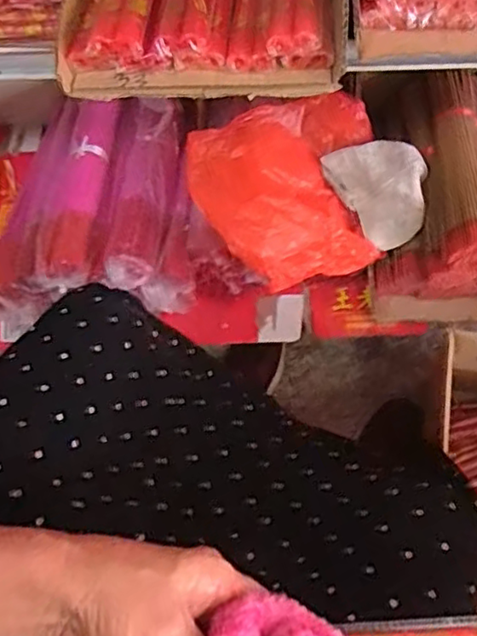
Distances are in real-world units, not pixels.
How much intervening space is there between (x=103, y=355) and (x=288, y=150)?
48.2 cm

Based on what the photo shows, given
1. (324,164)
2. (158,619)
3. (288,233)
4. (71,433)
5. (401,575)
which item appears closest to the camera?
(158,619)

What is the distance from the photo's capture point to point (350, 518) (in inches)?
23.27

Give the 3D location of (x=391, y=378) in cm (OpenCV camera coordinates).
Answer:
(28.4, 9.9, 115.1)

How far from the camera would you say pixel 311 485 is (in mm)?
649

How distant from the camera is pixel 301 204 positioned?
869 mm

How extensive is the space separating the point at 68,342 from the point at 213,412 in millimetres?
177

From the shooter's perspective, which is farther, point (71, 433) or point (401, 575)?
point (71, 433)

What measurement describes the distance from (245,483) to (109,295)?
24.1cm

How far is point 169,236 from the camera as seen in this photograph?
3.201ft

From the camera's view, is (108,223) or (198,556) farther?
(108,223)

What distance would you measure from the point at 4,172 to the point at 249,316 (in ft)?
2.33

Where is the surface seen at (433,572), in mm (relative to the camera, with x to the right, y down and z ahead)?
(155, 188, 520)

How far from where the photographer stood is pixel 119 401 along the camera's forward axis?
0.65m

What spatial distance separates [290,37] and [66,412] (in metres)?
0.39

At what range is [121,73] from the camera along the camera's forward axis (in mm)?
573

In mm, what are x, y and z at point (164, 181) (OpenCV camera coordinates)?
(-120, -231, 1010)

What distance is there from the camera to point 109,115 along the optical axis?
3.693 ft

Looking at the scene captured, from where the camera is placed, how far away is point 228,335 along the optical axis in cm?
103.6

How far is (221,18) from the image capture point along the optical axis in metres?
0.56

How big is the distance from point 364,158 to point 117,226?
0.39 metres

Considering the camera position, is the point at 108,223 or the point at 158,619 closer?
the point at 158,619

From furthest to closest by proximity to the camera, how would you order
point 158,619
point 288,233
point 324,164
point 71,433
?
point 324,164
point 288,233
point 71,433
point 158,619
